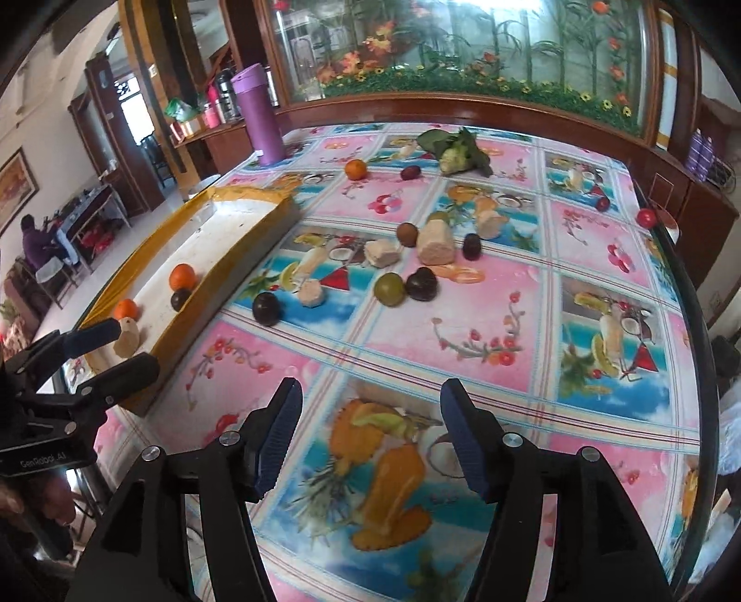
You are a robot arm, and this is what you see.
Find the depth of the green fruit @ 389,291. [centimeters] Leave out the unit. Answer: 21.6
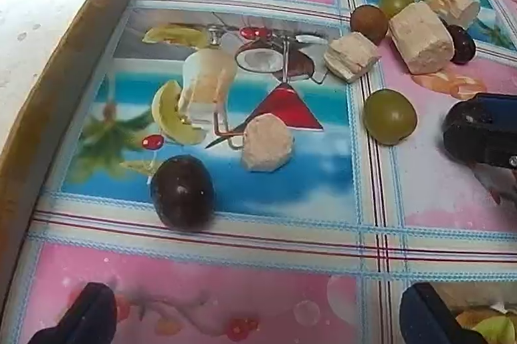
Find the depth of the green fruit @ 390,117. [centimeters] Leave out the unit. Answer: 17.4
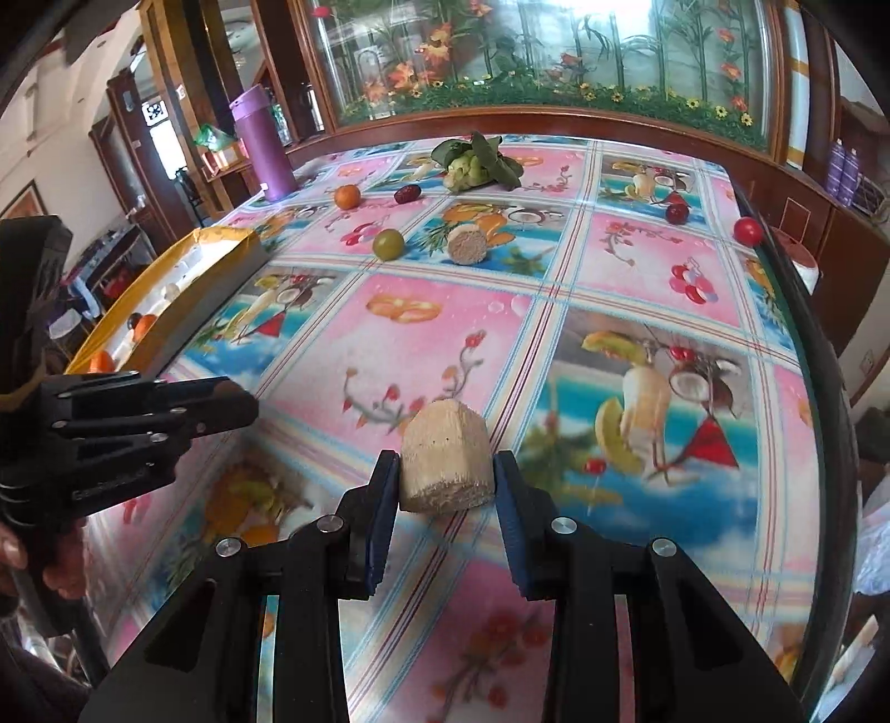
Find the depth of the green fruit @ 387,244. [centimeters] Leave out the unit. Answer: 24.9
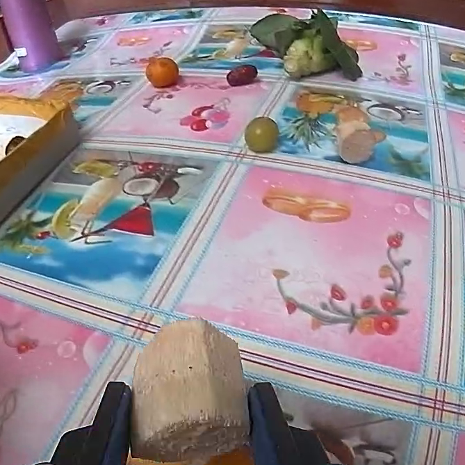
Find the depth of the beige cut chunk @ 189,385. [centimeters] Leave out the unit. Answer: 10.5
